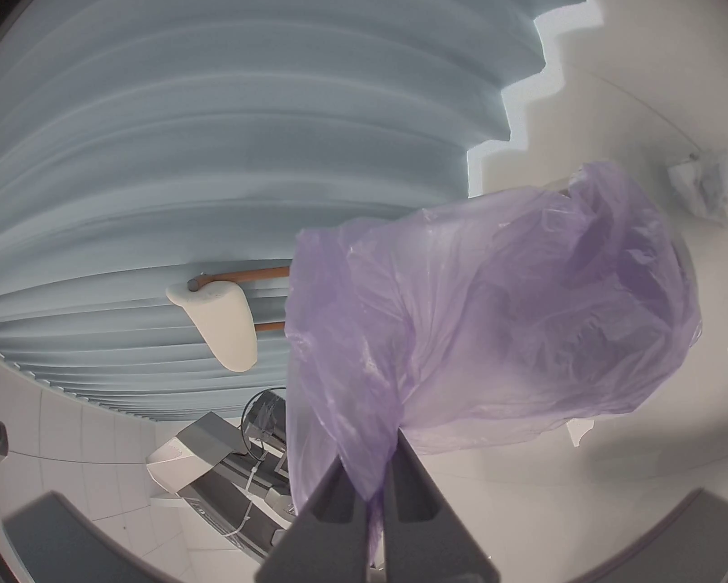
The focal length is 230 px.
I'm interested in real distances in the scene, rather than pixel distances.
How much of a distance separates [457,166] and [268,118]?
0.443m

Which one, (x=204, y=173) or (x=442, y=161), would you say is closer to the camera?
(x=204, y=173)

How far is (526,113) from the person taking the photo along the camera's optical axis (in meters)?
0.373

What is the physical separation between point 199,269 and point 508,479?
0.968 meters

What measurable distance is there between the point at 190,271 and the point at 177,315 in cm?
33.4

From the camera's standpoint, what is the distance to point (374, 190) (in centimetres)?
53.6

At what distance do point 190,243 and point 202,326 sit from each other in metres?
0.293

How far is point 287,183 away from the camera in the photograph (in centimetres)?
47.7

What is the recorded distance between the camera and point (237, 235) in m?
0.517

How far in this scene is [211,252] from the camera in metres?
0.512

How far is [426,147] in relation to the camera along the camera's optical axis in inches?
19.56

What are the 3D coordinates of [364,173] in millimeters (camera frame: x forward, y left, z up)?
(482, 0, 253)

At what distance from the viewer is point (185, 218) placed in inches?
18.74

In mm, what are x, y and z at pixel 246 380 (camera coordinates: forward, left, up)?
(1468, 827, -597)

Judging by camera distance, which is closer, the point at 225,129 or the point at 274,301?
the point at 225,129

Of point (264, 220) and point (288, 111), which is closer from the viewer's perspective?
point (288, 111)

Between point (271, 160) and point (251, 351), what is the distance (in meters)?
0.612

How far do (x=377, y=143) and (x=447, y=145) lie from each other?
0.605 ft

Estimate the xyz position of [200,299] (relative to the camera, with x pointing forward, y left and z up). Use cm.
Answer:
(43.6, 34.0, -1.1)

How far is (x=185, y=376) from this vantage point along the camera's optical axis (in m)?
1.177

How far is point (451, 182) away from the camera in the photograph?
0.539 m
